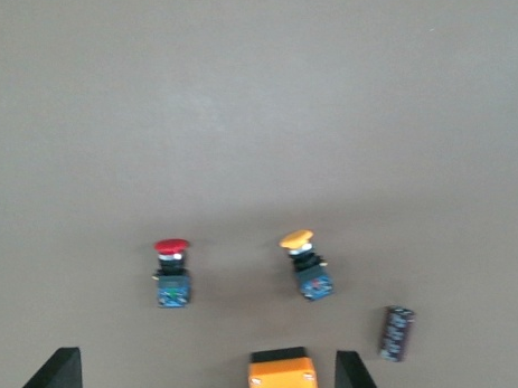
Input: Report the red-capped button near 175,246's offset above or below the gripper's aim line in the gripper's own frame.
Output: 0.031 m down
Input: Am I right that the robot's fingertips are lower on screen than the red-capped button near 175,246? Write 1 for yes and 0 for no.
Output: 1
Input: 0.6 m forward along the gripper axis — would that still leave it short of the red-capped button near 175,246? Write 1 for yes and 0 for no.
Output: 0
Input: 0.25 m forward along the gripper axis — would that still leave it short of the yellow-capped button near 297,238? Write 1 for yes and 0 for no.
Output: 1
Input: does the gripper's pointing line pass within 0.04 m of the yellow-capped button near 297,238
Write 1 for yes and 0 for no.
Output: 0
